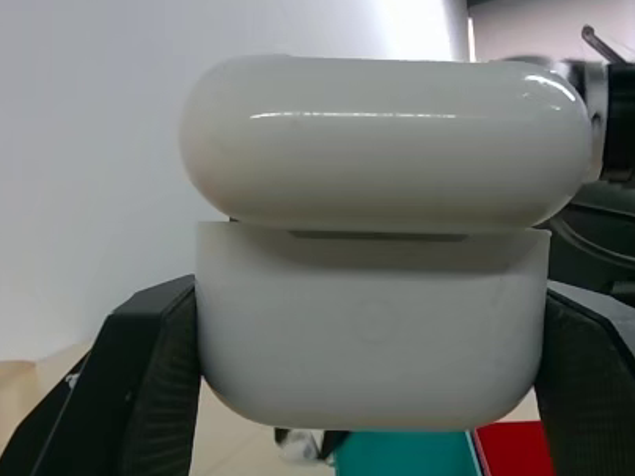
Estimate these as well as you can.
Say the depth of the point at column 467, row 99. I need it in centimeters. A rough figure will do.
7 centimeters.
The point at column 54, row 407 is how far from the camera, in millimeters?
66 millimeters.
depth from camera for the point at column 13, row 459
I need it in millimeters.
63 millimeters.
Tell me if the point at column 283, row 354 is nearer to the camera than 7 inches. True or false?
True.
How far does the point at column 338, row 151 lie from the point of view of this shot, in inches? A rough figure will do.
3 inches.
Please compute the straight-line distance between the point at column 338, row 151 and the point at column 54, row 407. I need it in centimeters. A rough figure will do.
4 centimeters.
